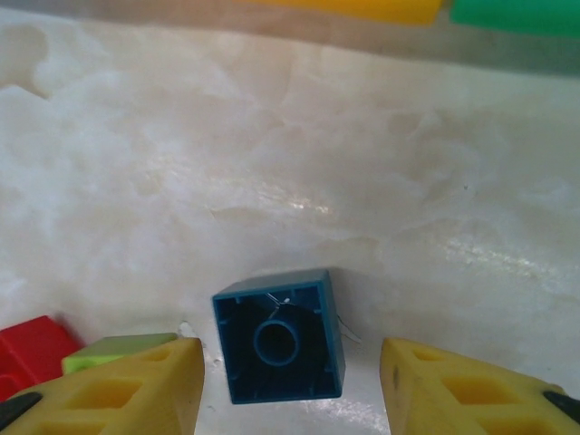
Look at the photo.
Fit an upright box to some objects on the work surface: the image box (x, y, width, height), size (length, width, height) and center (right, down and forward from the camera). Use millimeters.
dark blue plastic block: [213, 269, 132, 135]; [32, 32, 26]; [-1, 33, 106] mm

